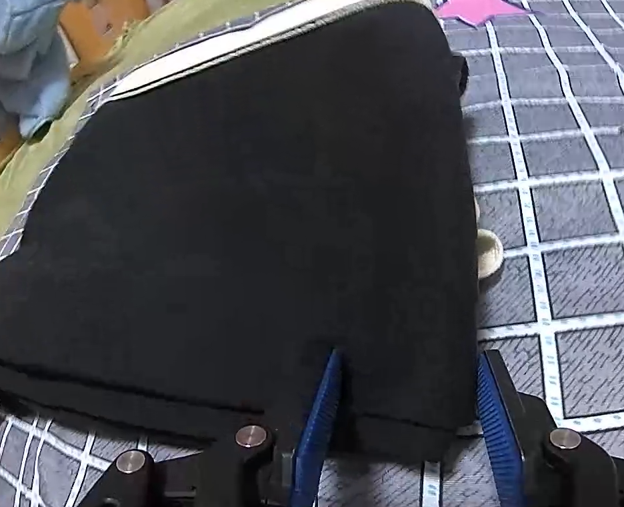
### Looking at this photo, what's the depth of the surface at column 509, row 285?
~15.1 centimeters

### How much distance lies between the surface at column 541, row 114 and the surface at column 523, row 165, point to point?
~5.1 centimeters

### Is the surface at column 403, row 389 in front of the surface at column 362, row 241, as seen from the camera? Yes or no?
yes

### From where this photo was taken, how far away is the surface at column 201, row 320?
~15.3 centimeters

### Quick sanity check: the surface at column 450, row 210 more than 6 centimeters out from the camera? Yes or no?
yes

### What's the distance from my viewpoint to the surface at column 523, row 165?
~18.7 centimeters

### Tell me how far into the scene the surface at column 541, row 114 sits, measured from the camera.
~20.7 centimeters

